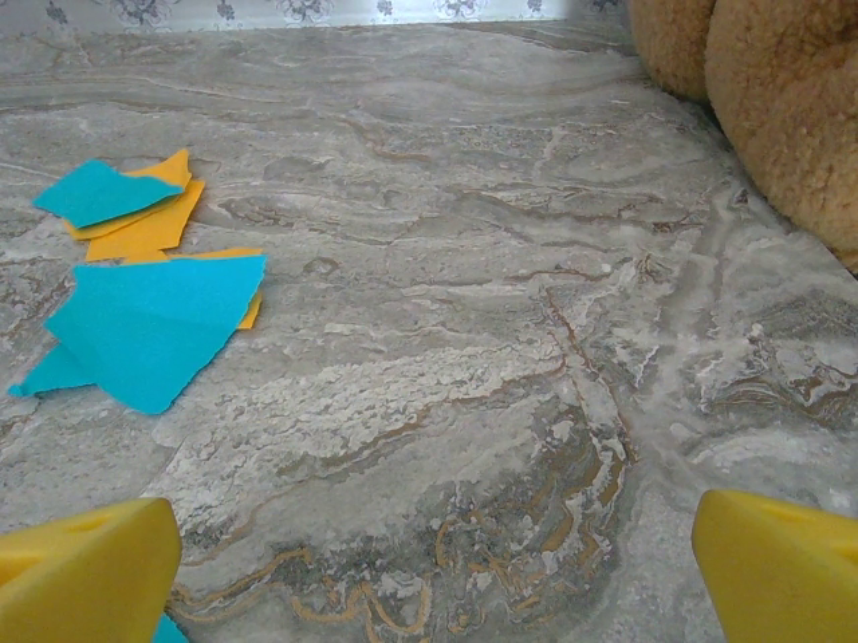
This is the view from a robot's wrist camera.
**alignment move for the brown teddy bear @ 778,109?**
5.9 inches to the right, 2.3 inches up.

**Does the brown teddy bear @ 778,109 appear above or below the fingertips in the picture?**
Above.

